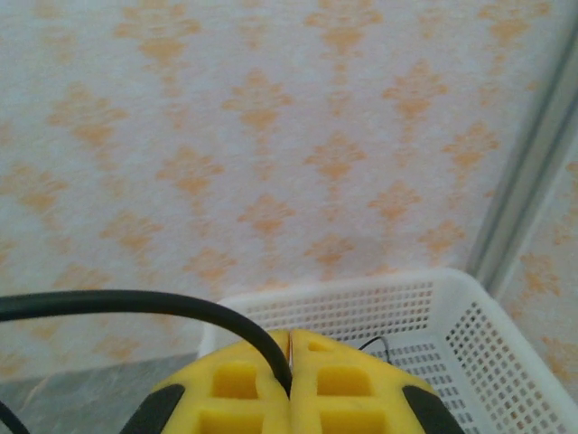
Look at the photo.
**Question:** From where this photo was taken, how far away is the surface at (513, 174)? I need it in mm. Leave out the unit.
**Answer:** 373

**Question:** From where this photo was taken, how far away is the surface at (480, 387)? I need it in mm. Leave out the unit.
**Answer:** 419

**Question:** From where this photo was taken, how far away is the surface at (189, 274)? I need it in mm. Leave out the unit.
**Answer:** 413

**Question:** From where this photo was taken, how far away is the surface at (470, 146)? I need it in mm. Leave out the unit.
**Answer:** 364

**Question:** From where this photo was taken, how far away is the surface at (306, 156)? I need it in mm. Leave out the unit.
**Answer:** 344

